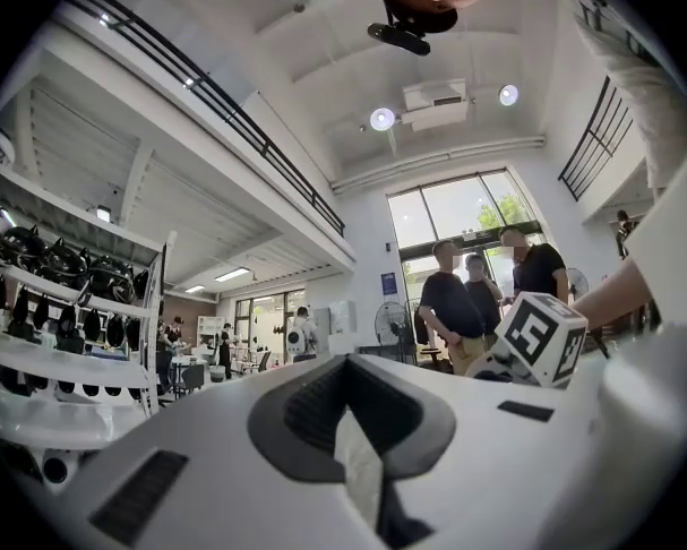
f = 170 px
I want to know how far the point at (294,161) is from the camera. Measure in m. Tell me briefly.
The point at (294,161) is at a depth of 2.88m.
Relative to the camera, is the point at (220,138) nearer than the point at (358,149)? Reply YES or NO.
YES.
how far away is the point at (375,192) from the camera in this shot
Measure in m. Answer in a sentence.
The picture puts the point at (375,192) at a depth of 4.23m.
How much larger is the depth of the point at (379,298) than that of the point at (300,192)? Measure in m. Answer in a sentence.
The camera's distance to the point at (379,298) is greater than its distance to the point at (300,192) by 0.78m.
